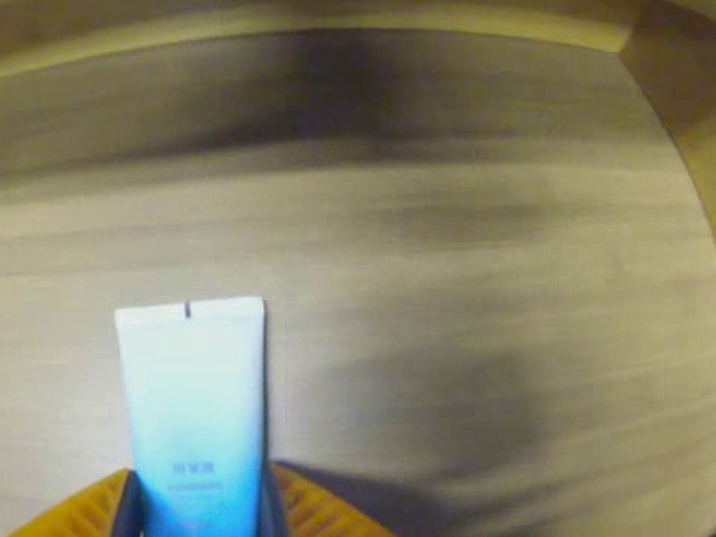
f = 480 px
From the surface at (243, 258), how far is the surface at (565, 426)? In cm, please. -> about 15 centimetres
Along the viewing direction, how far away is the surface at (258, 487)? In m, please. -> about 0.14 metres
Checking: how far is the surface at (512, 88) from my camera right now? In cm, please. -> about 23 centimetres
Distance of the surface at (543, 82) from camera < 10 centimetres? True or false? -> false
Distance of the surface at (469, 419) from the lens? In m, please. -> about 0.17 metres
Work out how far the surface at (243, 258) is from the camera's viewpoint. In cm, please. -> about 18 centimetres
